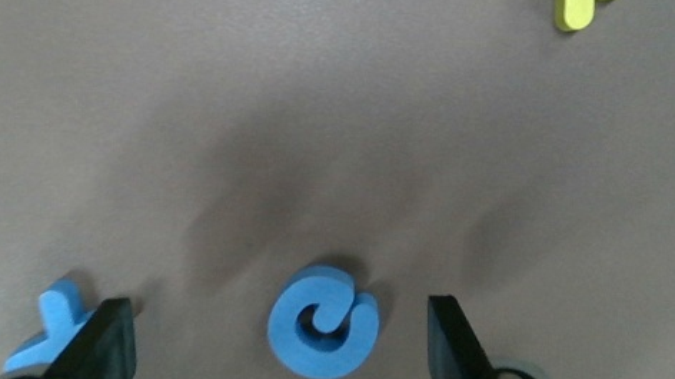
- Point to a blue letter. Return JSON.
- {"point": [322, 319]}
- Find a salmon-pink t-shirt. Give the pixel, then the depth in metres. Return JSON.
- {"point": null, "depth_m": null}
